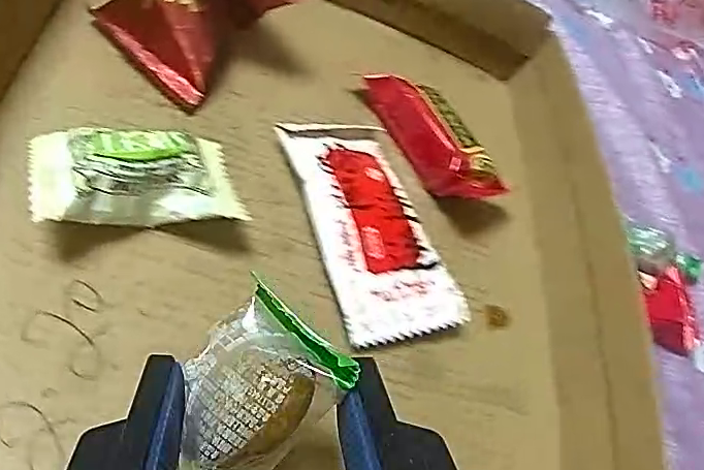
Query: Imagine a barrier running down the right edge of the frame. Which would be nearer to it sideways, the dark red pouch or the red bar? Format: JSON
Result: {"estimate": "the red bar"}
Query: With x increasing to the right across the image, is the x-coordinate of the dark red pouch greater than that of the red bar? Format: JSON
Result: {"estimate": "no"}
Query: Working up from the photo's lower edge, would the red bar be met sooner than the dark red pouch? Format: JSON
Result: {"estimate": "yes"}
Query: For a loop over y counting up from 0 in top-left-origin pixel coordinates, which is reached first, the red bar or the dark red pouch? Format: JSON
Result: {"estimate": "the dark red pouch"}
